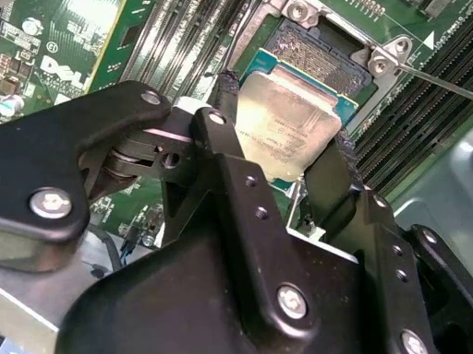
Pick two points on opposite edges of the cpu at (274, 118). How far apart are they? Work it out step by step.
True span ≈ 4.2 cm
Edges: (237, 96), (324, 149)
Span in the image = sqrt((324 - 237)^2 + (149 - 96)^2) = 102 px
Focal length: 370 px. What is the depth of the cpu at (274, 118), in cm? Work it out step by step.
Distance from the camera = focal length * true span / span in the image = 370 * 4.2 / 102 = 15.2 cm
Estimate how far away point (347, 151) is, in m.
0.144
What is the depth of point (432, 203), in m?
0.195
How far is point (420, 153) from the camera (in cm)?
19.7
